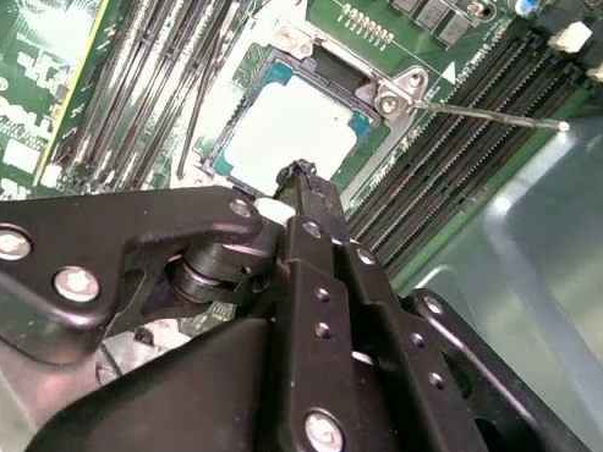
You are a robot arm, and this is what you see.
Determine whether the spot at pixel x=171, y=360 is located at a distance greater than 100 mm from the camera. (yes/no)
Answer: no
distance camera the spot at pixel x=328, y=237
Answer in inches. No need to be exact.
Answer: 5 in
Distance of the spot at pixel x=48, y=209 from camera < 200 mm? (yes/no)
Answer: yes
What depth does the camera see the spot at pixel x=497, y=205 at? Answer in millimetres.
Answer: 220 mm
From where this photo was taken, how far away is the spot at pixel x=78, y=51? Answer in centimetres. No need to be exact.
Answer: 18 cm
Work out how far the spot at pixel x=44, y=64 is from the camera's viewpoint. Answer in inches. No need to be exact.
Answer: 7 in
